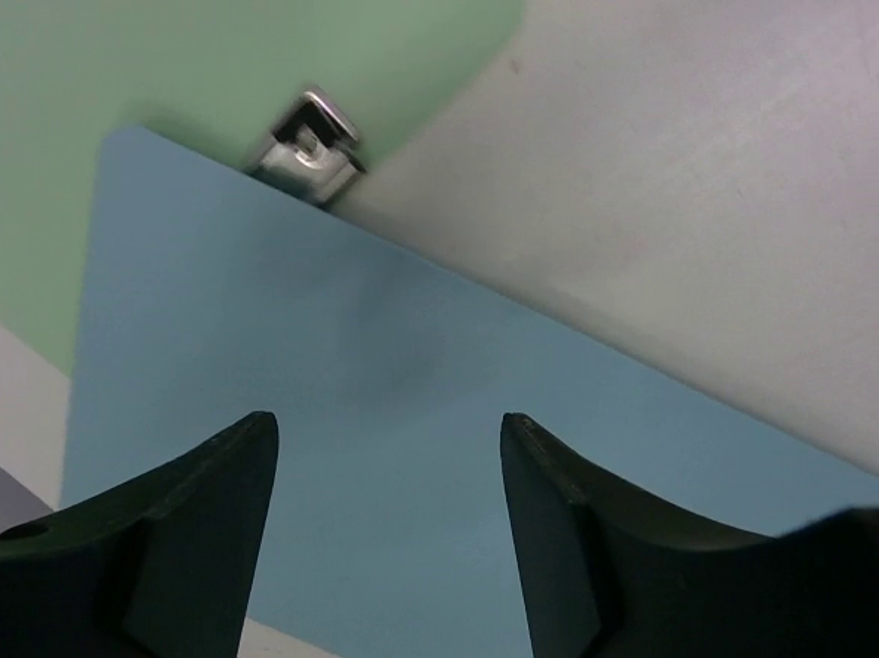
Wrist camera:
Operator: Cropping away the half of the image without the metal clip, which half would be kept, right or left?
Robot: Left.
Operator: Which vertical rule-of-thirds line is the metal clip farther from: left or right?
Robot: Right.
